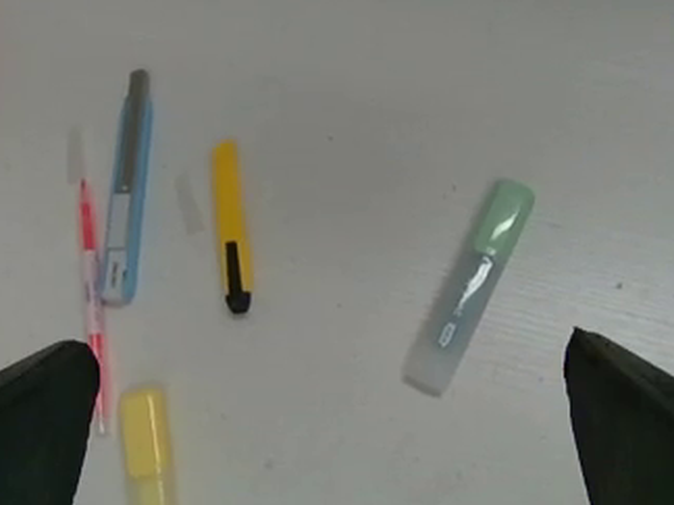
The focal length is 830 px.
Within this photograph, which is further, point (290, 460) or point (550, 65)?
point (550, 65)

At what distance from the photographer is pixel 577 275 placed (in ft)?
1.412

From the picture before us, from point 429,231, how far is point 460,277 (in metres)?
0.031

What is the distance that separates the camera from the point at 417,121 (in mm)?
466

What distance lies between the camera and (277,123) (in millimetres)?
476

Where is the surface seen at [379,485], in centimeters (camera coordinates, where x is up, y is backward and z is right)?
(-11.7, -41.3, 2.2)

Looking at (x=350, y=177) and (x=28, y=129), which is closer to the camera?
(x=350, y=177)

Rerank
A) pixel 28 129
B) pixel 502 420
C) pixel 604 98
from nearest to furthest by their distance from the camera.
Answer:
pixel 502 420
pixel 604 98
pixel 28 129

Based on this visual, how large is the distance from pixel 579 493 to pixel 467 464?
56 mm

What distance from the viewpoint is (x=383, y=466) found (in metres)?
0.416

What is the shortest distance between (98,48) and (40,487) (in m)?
0.426

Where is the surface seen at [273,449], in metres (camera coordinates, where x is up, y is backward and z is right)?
(-0.102, -0.425, -0.032)

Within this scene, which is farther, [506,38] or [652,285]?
[506,38]

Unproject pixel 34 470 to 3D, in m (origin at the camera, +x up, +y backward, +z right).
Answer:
(-0.032, -0.123, -0.045)

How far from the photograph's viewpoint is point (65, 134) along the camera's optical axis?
1.613 feet

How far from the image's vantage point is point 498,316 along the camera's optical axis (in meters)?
0.429

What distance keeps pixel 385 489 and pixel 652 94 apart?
26.0cm

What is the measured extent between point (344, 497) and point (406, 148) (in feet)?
0.628

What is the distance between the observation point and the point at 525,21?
475 mm

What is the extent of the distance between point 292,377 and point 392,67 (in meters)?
0.187

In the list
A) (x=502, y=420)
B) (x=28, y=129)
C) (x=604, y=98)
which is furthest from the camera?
(x=28, y=129)

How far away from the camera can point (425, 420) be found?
1.375 ft

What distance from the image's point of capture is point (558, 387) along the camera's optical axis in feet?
1.362
